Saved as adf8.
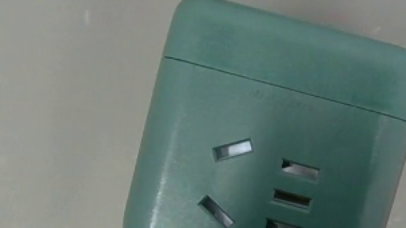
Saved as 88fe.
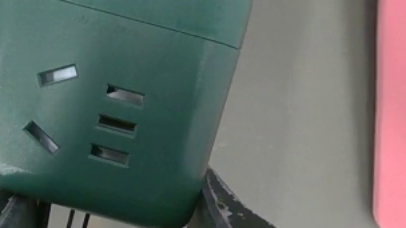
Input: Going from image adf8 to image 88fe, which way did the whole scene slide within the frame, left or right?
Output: left
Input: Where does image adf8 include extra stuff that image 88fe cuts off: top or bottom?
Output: top
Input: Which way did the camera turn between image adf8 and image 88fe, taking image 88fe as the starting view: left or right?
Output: left
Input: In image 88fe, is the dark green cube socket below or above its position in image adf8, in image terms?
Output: above
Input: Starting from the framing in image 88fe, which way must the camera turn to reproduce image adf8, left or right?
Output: left
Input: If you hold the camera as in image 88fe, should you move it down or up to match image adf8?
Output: up
